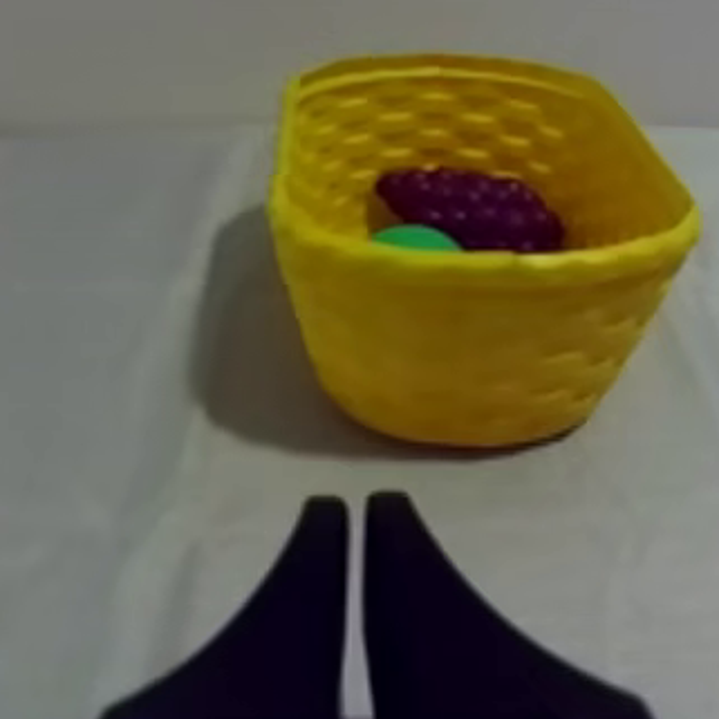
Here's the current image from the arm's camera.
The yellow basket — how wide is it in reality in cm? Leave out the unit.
16.8

